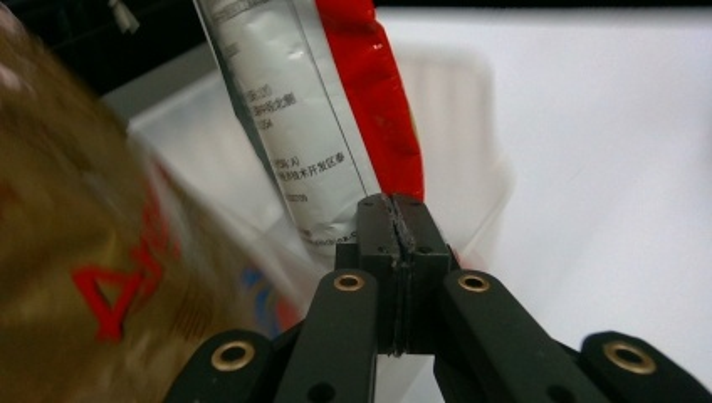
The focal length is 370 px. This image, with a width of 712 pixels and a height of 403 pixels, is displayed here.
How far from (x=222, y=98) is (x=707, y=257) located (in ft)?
0.771

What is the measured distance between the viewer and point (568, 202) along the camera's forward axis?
19.6 cm

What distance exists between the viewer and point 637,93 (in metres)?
0.248

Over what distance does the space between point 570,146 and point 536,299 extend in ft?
0.373

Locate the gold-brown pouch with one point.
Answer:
(84, 252)

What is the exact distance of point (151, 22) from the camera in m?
1.431

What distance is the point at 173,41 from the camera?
4.963 ft

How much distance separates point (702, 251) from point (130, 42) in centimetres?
175.1

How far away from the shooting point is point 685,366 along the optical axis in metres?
0.134

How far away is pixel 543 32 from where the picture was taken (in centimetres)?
33.6

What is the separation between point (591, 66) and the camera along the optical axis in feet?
0.929

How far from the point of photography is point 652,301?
152mm

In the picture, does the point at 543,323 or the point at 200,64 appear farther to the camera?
the point at 200,64

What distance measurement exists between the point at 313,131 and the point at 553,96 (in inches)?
9.30

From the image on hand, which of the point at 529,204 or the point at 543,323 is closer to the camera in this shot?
the point at 543,323

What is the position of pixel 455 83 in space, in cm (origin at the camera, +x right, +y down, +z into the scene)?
(8.4, -10.1, 30.8)

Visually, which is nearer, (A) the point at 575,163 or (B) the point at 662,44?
(A) the point at 575,163

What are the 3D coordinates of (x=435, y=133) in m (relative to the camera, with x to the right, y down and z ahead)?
(0.058, -0.050, 0.265)
